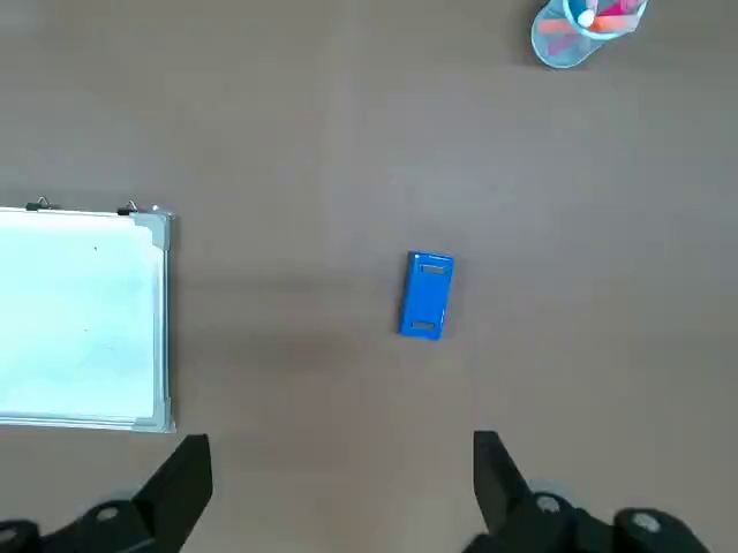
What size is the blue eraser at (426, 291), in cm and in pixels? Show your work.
Actual size ≈ 10.7 cm
Edges: (420, 337), (432, 253)
Size in pixels = √((432 − 420)² + (337 − 253)²) = 85 px
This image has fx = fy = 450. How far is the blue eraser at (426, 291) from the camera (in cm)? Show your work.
Distance from the camera = focal length × actual size / size in pixels = 450 × 10.7 / 85 = 56.6 cm
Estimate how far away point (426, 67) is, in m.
0.562
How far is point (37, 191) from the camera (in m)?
0.583
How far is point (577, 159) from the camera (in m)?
0.574
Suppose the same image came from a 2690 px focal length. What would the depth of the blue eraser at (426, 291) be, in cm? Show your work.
Distance from the camera = focal length × actual size / size in pixels = 2690 × 10.7 / 85 = 338.6 cm
